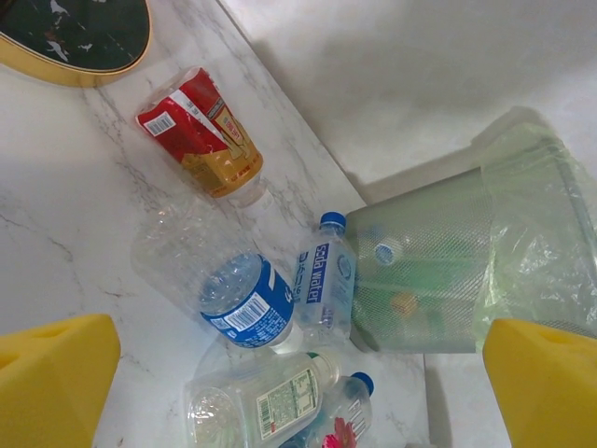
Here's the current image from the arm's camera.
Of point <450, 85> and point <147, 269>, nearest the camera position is point <147, 269>.
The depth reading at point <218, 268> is 0.30 m.
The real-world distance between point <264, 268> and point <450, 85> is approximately 0.37 m.
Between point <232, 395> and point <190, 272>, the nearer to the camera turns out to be point <232, 395>.
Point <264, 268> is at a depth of 0.27 m.
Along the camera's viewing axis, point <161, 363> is 0.25 m out.
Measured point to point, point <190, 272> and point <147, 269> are 0.04 m apart.
